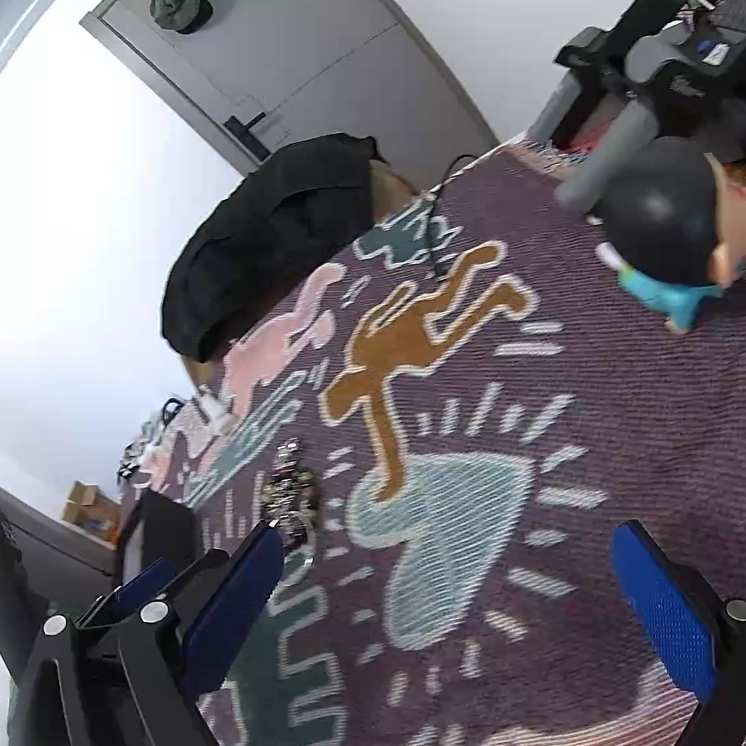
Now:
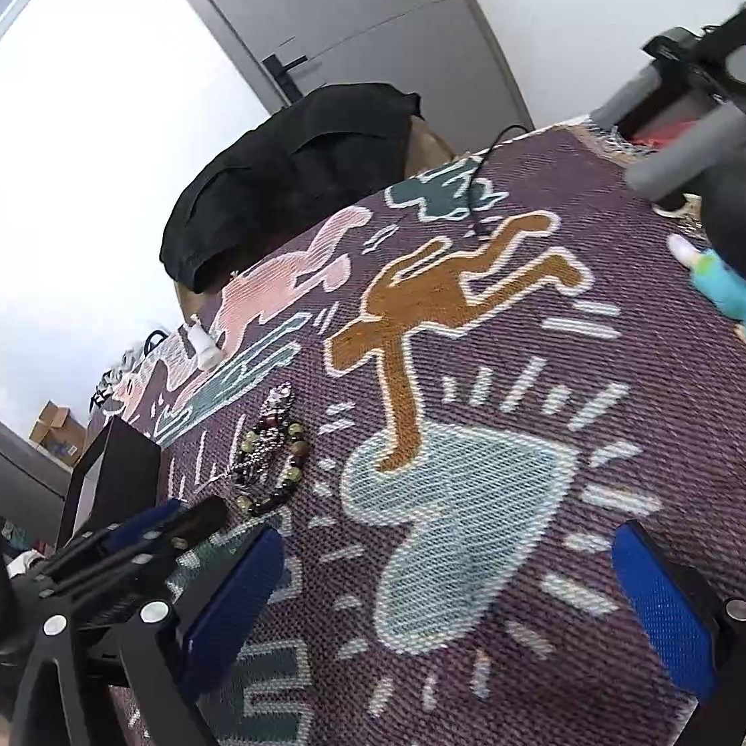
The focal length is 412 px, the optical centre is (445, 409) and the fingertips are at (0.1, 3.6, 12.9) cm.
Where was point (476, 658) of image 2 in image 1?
[466, 646]
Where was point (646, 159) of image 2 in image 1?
[577, 170]
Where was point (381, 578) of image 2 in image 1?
[386, 591]
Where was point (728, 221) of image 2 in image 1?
[629, 229]
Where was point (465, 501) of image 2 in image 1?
[444, 517]
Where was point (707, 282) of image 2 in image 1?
[633, 285]
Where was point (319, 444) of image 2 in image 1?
[326, 487]
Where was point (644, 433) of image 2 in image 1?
[589, 435]
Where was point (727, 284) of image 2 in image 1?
[646, 284]
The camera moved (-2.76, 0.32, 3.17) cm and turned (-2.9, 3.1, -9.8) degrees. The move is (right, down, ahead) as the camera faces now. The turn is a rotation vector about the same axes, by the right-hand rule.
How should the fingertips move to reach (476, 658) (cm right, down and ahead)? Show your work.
Match in image 1: (466, 646)
Lens distortion: too large to triangulate
Depth by eye ≈ 13.0 cm
Right of the camera ≈ 1.1 cm
Down from the camera ≈ 9.1 cm
From the fingertips = (right, down, depth) − fingertips = (1.1, 9.1, 13.0) − (0.1, 3.6, 12.9) = (1.0, 5.5, 0.1) cm
Between the fingers? no
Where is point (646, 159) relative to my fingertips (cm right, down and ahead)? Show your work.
Match in image 1: (577, 170)
Lens distortion: too large to triangulate
Depth by eye ≈ 20.2 cm
Right of the camera ≈ 12.7 cm
Down from the camera ≈ -15.8 cm
From the fingertips = (right, down, depth) − fingertips = (12.7, -15.8, 20.2) − (0.1, 3.6, 12.9) = (12.6, -19.4, 7.3) cm
Between the fingers? no
